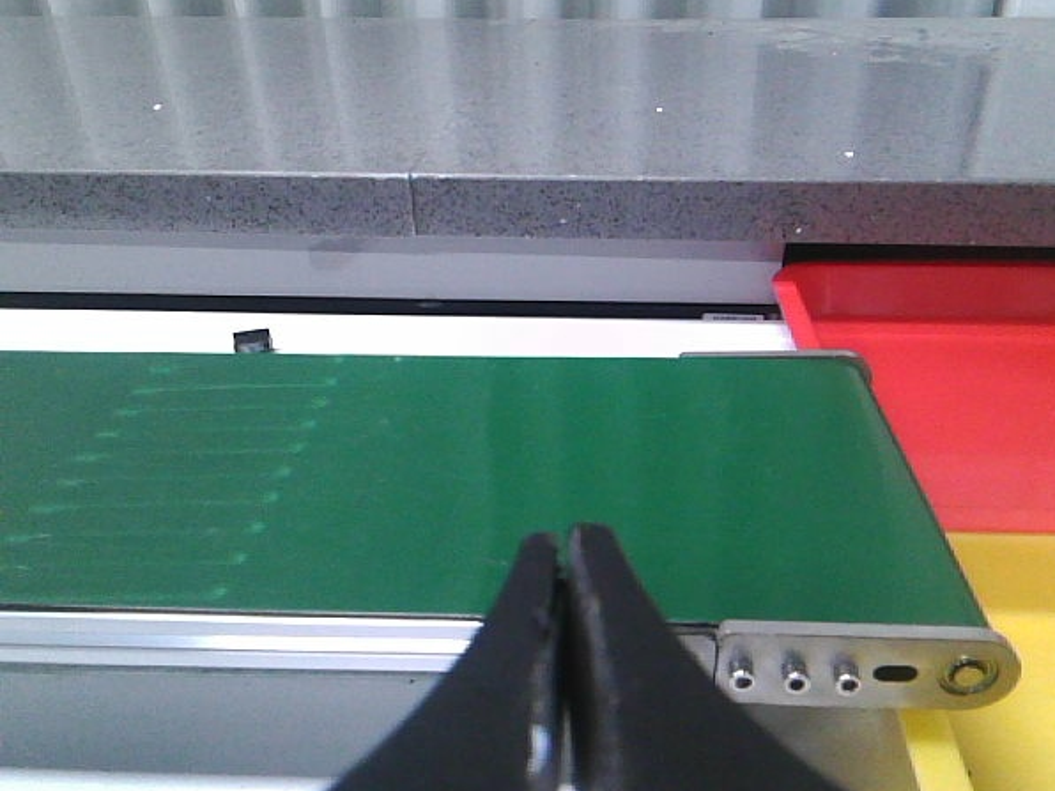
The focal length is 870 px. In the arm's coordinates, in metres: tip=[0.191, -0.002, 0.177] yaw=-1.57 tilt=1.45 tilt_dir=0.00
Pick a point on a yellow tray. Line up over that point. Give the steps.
Yellow tray: at (1045, 666)
Going straight down, the gripper lands: below the picture
Error right in the picture ≈ 0.159 m
Error up in the picture ≈ 0.138 m
Picture right, in the arm's axes = (cos(yaw), sin(yaw)) = (cos(-1.57), sin(-1.57)) = (0.001, -1.000)
Picture up, in the arm's axes = (-sin(yaw), cos(yaw)) = (1.000, 0.001)
Move = error right × picture right + error up × picture up = 0.159 × (0.001, -1.000) + 0.138 × (1.000, 0.001) = (0.138, -0.159) m
Target = tip + move = (0.191, -0.002) + (0.138, -0.159) = (0.329, -0.161) m
Distance to move = √(0.138² + (-0.159)²) = 0.211 m
Lined up before the move (within 0.02 m)? 0.211 ≥ 0.02, so no
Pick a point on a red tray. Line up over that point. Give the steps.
Red tray: at (992, 390)
Going straight down, the gripper lands: below the picture
Error right in the picture ≈ 0.222 m
Error up in the picture ≈ 0.327 m
Picture right, in the arm's axes = (cos(yaw), sin(yaw)) = (cos(-1.57), sin(-1.57)) = (0.001, -1.000)
Picture up, in the arm's axes = (-sin(yaw), cos(yaw)) = (1.000, 0.001)
Move = error right × picture right + error up × picture up = 0.222 × (0.001, -1.000) + 0.327 × (1.000, 0.001) = (0.327, -0.222) m
Target = tip + move = (0.191, -0.002) + (0.327, -0.222) = (0.518, -0.224) m
Distance to move = √(0.327² + (-0.222)²) = 0.395 m
Lined up before the move (within 0.02 m)? 0.395 ≥ 0.02, so no
